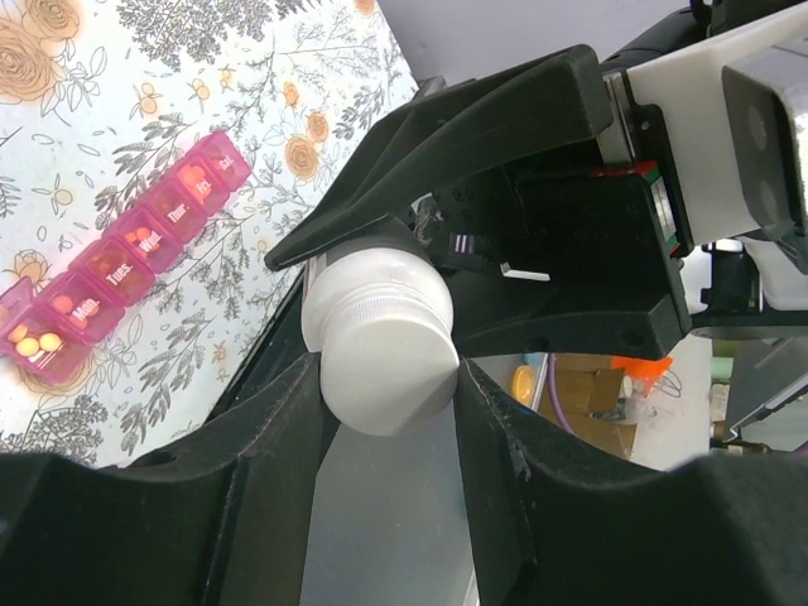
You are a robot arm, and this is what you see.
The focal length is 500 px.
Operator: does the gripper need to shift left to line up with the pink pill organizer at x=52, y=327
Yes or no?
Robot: Yes.
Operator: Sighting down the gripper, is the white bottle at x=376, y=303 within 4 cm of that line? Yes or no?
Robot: Yes.
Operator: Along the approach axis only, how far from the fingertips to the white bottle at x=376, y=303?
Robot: 0.6 cm.
